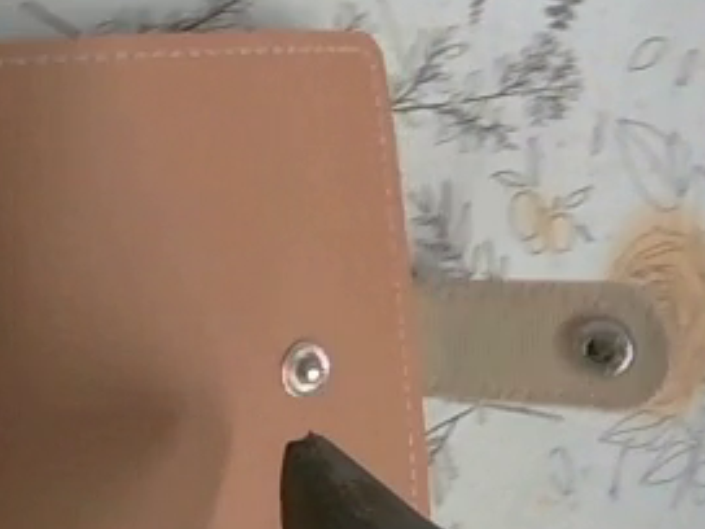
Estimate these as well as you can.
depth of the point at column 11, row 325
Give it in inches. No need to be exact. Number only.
6
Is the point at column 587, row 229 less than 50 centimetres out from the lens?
yes
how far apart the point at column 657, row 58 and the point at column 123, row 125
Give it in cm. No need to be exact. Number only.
15
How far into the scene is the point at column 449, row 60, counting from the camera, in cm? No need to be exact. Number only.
22
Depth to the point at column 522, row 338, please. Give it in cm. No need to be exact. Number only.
19
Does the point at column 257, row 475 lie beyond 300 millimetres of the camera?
no
